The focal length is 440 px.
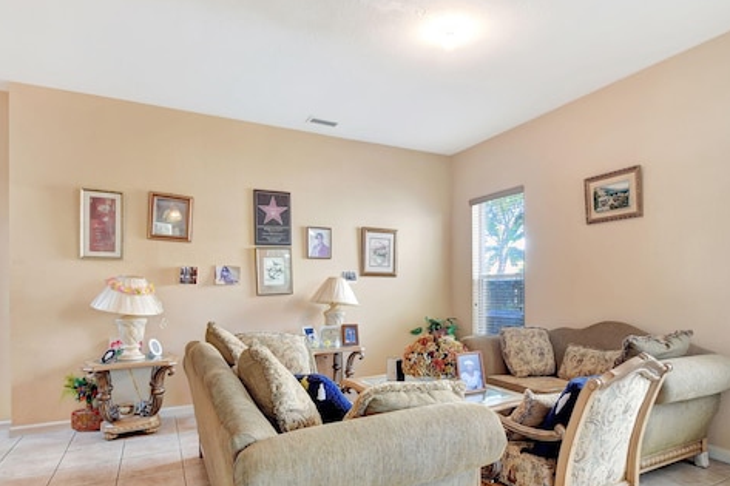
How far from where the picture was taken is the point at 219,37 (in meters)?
3.09

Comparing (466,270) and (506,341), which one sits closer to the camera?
(506,341)

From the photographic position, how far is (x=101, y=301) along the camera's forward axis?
11.6 feet

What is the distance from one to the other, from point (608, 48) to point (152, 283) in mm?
4192

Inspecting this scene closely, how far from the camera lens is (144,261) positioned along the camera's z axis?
4130mm

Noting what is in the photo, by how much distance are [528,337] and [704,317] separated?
4.33ft

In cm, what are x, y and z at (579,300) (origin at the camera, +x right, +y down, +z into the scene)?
(196, 53, 383)

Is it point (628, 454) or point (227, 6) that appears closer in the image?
point (628, 454)

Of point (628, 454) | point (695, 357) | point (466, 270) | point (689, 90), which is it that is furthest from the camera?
point (466, 270)

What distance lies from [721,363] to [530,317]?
1847mm

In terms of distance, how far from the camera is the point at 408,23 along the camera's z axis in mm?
2850

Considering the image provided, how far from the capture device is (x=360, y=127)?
473cm

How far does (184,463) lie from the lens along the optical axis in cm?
301

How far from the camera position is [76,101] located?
13.2ft

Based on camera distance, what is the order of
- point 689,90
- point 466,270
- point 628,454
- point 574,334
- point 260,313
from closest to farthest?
1. point 628,454
2. point 689,90
3. point 574,334
4. point 260,313
5. point 466,270

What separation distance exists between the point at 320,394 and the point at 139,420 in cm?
239

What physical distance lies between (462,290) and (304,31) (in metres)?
3.47

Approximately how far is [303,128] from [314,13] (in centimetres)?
206

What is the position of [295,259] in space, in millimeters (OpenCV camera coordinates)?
(-722, 195, 4688)

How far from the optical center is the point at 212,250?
437 cm

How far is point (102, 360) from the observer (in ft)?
11.7

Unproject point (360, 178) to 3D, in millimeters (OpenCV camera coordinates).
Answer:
(-36, -731, 5118)

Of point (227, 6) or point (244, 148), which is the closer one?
point (227, 6)
